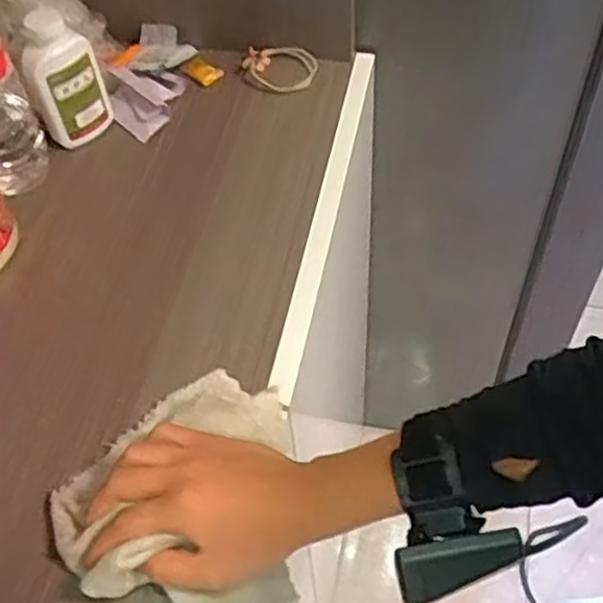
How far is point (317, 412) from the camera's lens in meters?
1.462

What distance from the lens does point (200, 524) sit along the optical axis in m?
0.415

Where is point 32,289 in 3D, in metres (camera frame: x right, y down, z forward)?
(-0.219, -0.010, 0.608)

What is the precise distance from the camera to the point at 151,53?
72.9 cm

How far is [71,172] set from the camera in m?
0.659

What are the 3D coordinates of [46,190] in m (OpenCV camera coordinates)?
(-0.222, -0.097, 0.648)

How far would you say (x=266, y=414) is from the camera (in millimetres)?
495

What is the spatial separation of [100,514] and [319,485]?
0.421 feet

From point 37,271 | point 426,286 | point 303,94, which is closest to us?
point 37,271

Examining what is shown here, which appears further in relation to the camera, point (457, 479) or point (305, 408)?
point (305, 408)

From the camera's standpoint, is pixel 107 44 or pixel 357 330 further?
pixel 357 330

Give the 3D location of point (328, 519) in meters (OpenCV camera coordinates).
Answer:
(0.015, 0.122, 0.420)

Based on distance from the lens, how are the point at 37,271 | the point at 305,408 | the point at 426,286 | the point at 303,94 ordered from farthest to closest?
1. the point at 305,408
2. the point at 426,286
3. the point at 303,94
4. the point at 37,271

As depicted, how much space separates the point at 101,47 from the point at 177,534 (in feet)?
1.591

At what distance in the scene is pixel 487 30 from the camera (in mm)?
979

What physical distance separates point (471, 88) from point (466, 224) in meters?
0.298

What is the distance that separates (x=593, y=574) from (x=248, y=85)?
1.775 ft

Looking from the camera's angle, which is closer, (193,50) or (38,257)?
(38,257)

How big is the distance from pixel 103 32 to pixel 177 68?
0.076m

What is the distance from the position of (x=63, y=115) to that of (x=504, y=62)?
661 millimetres

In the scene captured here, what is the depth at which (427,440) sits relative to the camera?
0.413m

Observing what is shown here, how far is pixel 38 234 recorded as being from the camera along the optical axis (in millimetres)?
628

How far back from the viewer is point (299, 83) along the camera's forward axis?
71.4 centimetres
